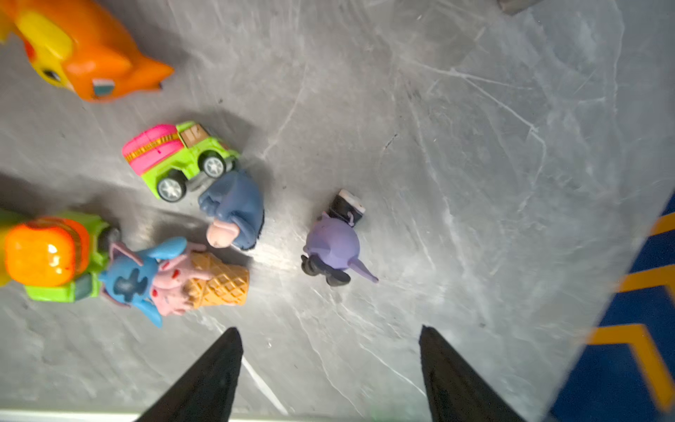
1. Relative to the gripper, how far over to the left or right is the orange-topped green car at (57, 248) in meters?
left 0.133m
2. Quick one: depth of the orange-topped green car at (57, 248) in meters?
0.114m
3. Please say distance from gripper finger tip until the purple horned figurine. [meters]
0.056m
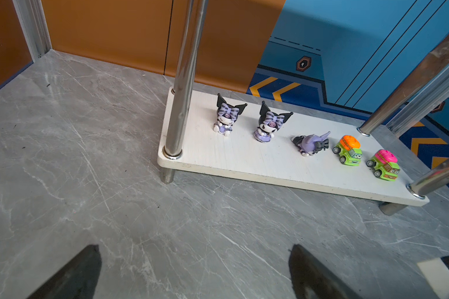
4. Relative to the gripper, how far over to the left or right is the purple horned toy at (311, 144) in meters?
right 0.201m
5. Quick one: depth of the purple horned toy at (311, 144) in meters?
0.340m
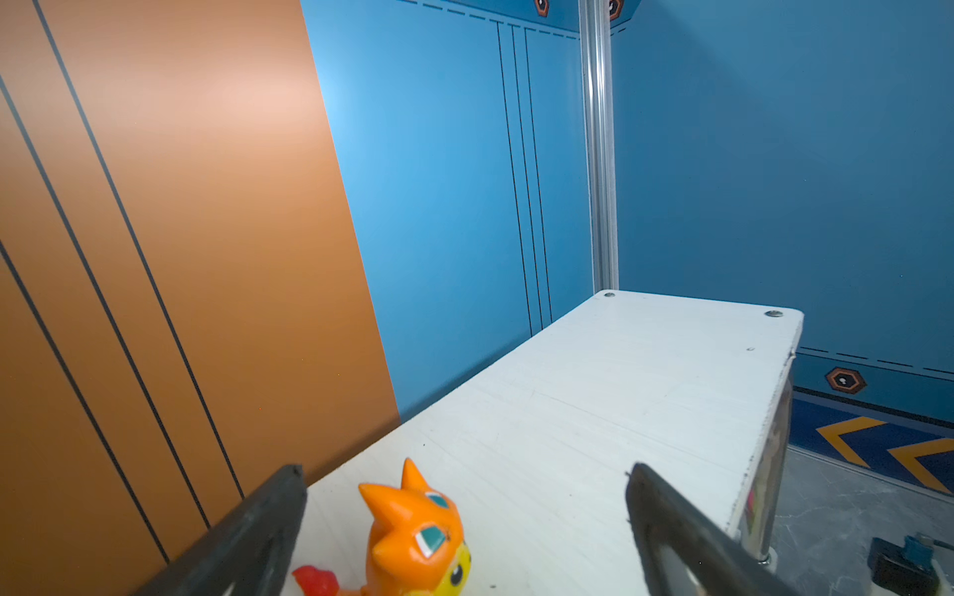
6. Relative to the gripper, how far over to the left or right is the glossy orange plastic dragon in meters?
left 0.016m
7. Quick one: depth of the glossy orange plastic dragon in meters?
0.109m
